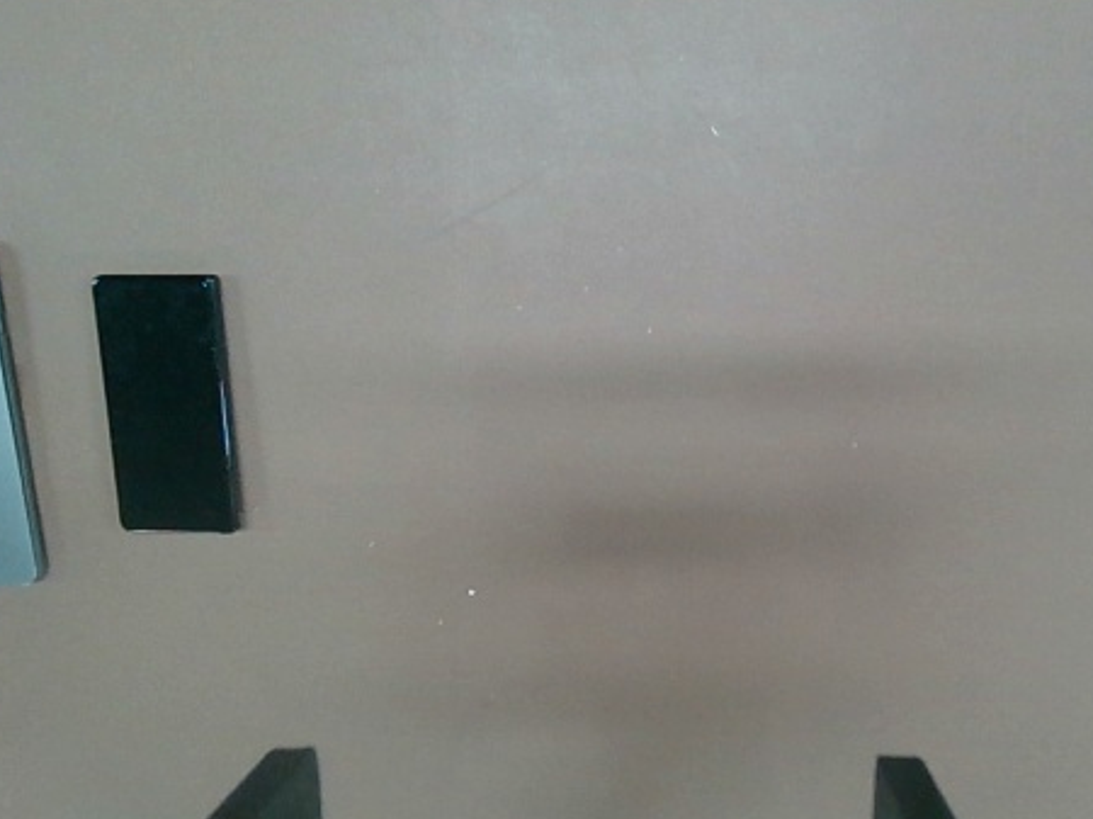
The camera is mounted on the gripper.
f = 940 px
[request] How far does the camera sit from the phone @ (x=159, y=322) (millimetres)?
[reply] around 551 mm
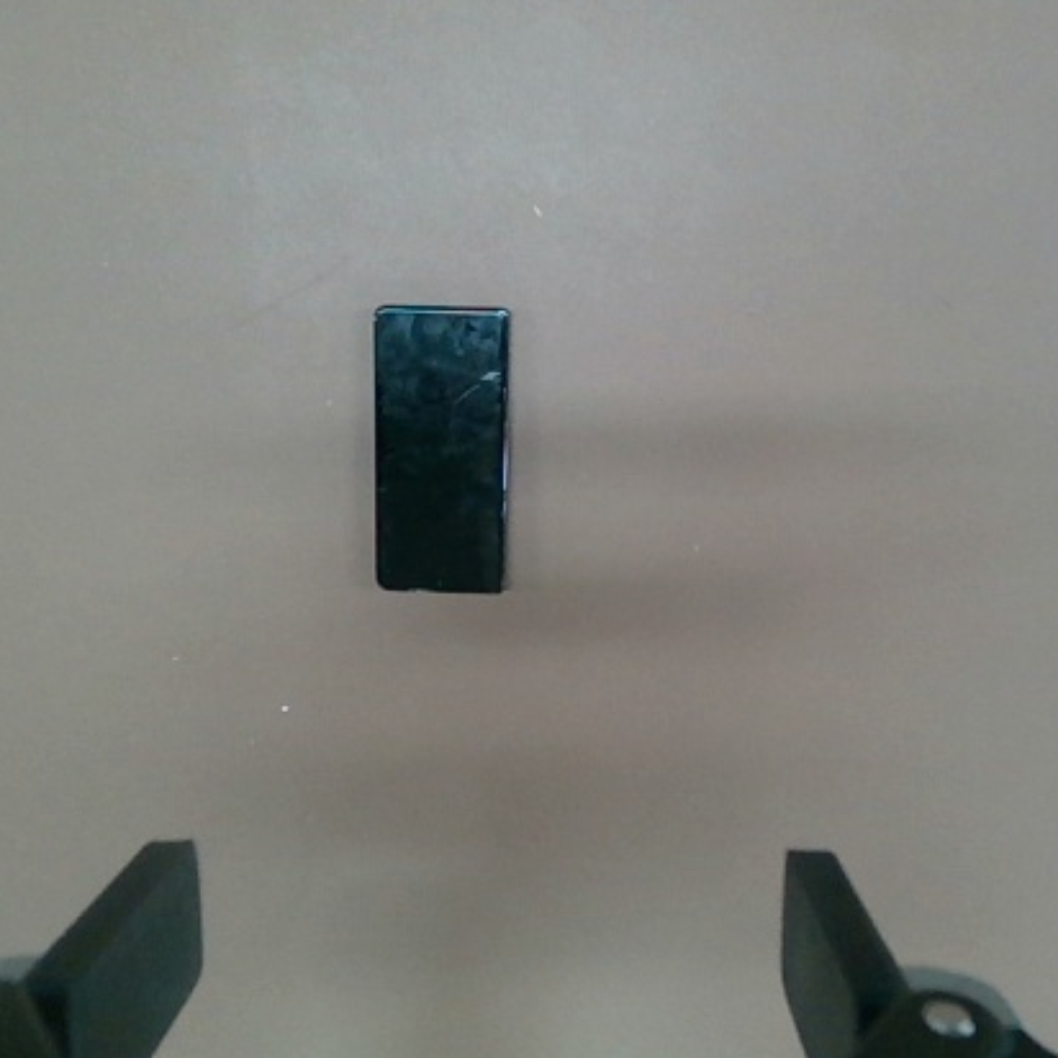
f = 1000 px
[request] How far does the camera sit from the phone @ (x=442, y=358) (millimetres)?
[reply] around 528 mm
